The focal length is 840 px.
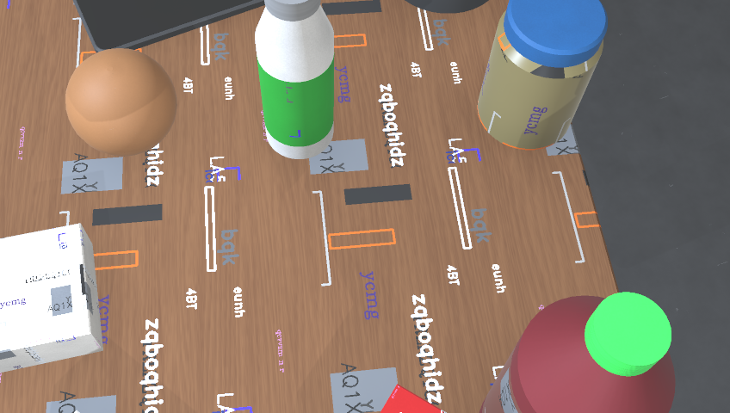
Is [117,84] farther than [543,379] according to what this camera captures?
Yes

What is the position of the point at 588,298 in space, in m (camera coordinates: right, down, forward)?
(0.100, 0.041, 0.376)

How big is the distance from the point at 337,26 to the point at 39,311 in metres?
0.28

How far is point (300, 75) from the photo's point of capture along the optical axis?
1.537 ft

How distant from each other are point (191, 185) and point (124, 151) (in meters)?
0.05

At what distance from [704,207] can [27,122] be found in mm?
1137

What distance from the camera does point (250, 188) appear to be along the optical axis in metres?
0.53

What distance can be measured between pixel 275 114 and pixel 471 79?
15.2 centimetres

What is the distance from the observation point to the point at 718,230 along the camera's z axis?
1.36m

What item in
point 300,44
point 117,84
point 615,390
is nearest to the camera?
point 615,390

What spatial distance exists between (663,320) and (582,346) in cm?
3.3

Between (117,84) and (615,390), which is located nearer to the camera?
(615,390)

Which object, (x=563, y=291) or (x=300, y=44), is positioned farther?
(x=563, y=291)

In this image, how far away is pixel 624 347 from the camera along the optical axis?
0.32 metres

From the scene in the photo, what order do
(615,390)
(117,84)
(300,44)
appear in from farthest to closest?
(117,84), (300,44), (615,390)

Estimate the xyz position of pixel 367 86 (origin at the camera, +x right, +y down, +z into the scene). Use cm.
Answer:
(0.1, -8.3, 57.6)

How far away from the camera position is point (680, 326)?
127.4 centimetres

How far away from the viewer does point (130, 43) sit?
0.58 metres

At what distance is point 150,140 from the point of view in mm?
511

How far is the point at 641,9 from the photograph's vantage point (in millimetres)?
1582

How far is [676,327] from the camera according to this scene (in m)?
1.27

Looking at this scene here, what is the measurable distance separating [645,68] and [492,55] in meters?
1.10

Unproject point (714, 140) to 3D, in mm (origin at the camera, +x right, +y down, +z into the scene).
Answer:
(601, -113, 1442)
